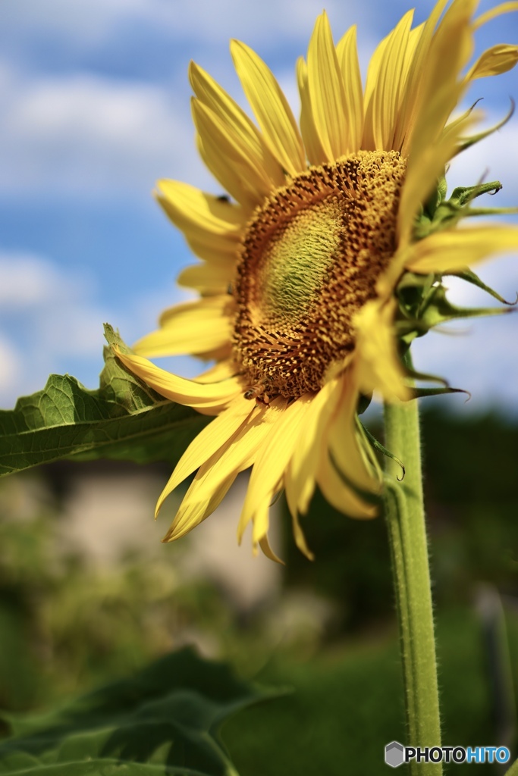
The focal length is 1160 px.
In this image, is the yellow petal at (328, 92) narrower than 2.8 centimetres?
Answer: Yep.
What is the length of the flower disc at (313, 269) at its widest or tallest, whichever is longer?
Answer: Approximately 11.8 centimetres.
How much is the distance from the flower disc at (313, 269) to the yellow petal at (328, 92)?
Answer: Approximately 7.9 centimetres.
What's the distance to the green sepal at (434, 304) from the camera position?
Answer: Approximately 42.6 centimetres.
